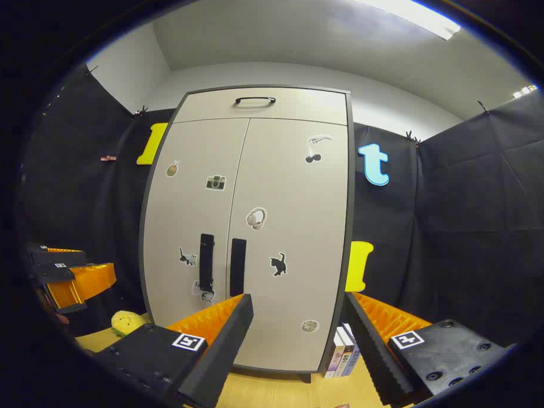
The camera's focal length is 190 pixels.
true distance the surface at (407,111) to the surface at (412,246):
1.32 m.
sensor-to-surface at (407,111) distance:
1.13 m.
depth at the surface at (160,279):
0.41 m.
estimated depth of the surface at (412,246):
0.71 m.
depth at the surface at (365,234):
0.74 m.
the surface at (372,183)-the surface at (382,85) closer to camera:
The surface at (372,183).
